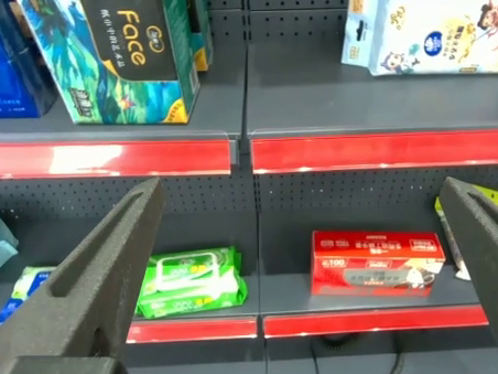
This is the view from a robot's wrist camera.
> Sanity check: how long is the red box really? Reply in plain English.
The true length of the red box, not its pixel size, is 24.0 cm.
